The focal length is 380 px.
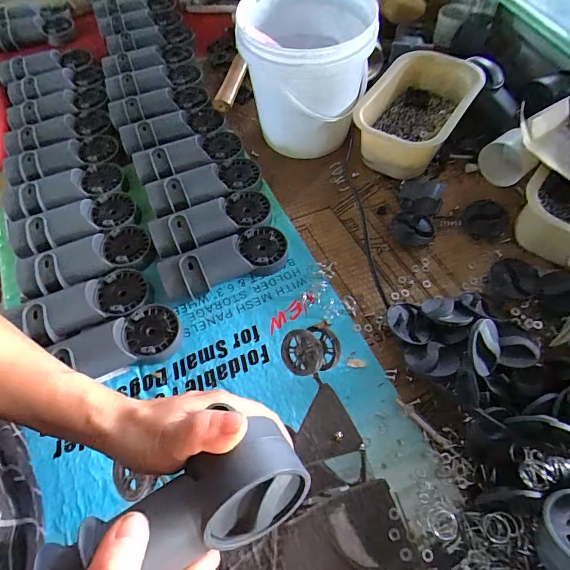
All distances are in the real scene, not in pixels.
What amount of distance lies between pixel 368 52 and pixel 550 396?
442 mm

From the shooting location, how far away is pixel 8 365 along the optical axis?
25.3 centimetres

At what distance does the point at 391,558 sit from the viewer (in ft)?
1.149

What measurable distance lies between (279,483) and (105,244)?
1.347 ft

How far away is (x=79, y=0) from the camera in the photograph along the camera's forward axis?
2.732 ft

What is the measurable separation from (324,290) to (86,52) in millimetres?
678

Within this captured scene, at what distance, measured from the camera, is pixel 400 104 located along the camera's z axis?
0.610 meters

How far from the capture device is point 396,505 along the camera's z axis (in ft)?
1.215

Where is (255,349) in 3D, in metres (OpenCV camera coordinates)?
(-0.035, 0.077, 0.453)

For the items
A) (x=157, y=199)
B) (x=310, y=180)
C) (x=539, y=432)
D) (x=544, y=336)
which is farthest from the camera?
(x=310, y=180)

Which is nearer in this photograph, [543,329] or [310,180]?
[543,329]

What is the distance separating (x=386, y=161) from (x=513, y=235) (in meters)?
0.197

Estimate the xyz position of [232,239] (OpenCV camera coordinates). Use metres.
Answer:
(-0.068, -0.059, 0.496)

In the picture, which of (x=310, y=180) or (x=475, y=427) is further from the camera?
(x=310, y=180)

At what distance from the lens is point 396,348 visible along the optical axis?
0.445m

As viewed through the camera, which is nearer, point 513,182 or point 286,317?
point 286,317

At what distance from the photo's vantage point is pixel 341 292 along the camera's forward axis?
48.8 cm

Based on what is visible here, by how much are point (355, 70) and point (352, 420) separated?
1.407 ft

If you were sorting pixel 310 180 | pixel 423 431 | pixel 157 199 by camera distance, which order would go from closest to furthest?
pixel 423 431
pixel 157 199
pixel 310 180

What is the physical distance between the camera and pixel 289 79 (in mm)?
467

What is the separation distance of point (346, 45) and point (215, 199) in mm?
248

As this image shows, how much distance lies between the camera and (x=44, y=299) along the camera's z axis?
45.5 cm

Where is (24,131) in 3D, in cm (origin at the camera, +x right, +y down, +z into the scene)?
(-41.1, -24.2, 60.6)
